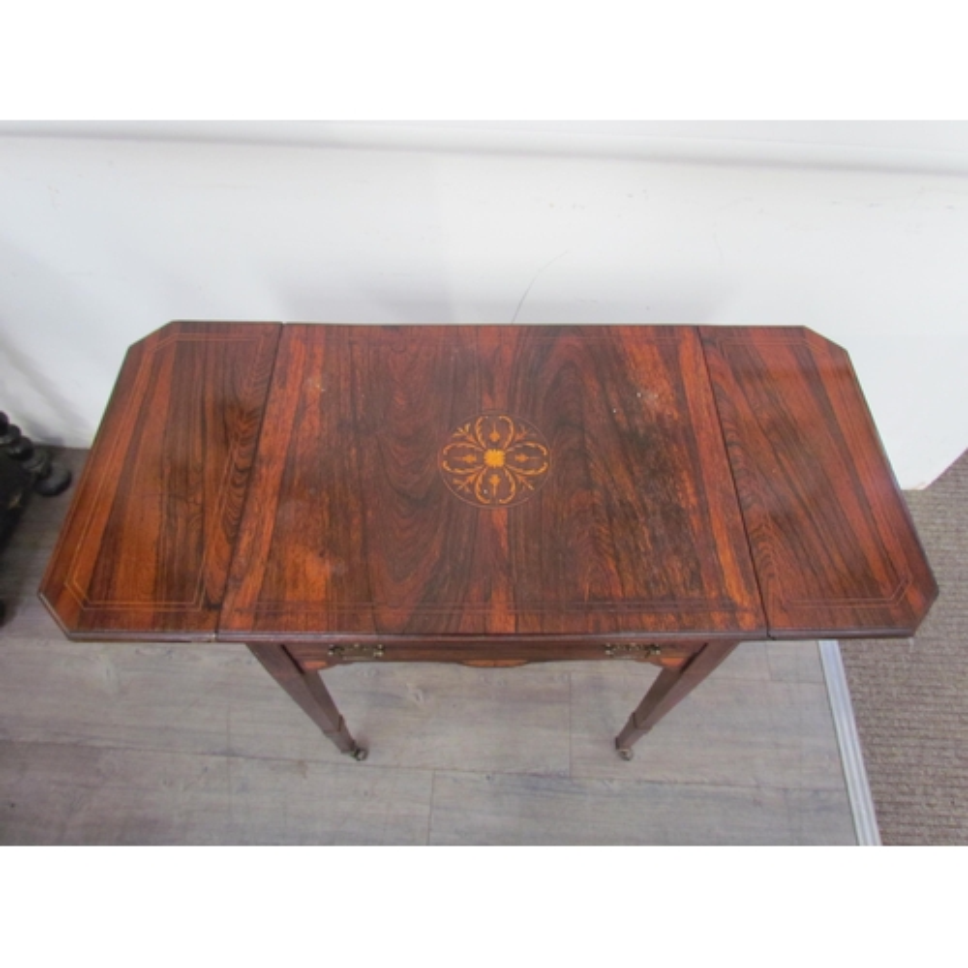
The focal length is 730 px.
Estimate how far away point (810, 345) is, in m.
0.902
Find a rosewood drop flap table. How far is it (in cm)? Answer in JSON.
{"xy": [490, 502], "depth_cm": 80.0}
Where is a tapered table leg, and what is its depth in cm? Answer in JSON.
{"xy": [670, 694], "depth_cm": 93.1}
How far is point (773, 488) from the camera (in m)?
0.811
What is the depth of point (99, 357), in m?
1.270
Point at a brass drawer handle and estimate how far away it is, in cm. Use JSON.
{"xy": [632, 649], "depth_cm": 79.7}
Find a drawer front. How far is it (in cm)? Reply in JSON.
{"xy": [488, 651], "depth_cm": 80.2}
